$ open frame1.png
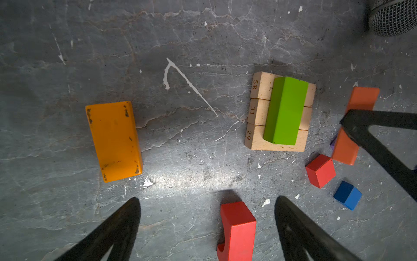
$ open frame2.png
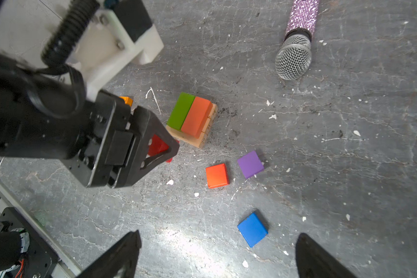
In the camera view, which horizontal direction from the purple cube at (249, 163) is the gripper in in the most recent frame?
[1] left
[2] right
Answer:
[1]
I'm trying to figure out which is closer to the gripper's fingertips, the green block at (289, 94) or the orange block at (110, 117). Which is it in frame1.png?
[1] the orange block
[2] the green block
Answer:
[1]
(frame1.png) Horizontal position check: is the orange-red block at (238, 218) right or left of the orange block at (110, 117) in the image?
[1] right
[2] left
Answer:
[1]
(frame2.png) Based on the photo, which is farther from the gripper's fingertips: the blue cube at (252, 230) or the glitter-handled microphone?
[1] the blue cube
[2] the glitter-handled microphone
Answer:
[2]
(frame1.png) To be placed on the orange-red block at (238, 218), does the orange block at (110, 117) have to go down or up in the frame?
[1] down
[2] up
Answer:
[1]
